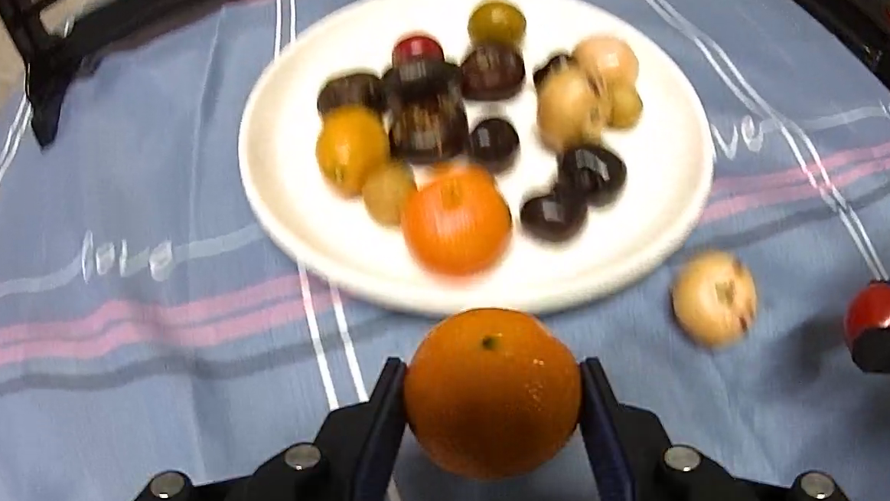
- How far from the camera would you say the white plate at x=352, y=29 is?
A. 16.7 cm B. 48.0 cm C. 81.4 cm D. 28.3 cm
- D.
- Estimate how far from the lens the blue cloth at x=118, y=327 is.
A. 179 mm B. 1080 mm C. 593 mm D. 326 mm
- A.
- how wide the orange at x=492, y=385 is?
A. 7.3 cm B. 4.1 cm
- B.
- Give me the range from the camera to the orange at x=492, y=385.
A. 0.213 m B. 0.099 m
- B.
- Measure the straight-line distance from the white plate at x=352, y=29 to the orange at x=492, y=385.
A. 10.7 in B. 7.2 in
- A.
